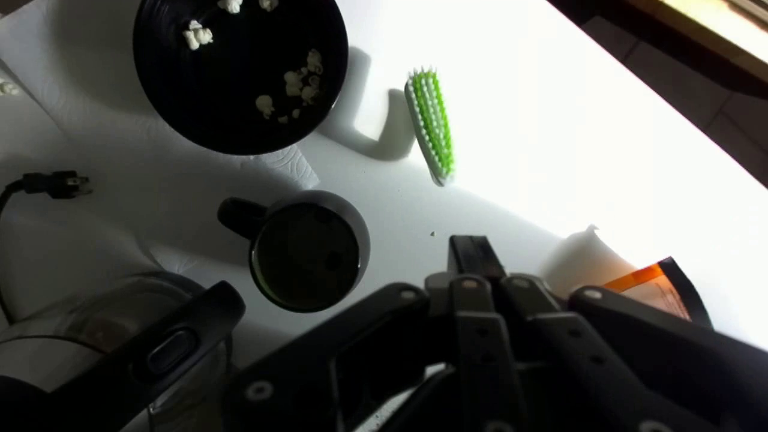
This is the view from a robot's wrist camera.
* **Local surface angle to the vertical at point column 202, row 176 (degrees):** 89
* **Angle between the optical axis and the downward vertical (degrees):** 6
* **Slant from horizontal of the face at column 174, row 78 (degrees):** 74
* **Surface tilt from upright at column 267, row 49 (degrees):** 89
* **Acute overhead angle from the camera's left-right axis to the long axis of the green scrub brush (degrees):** 76
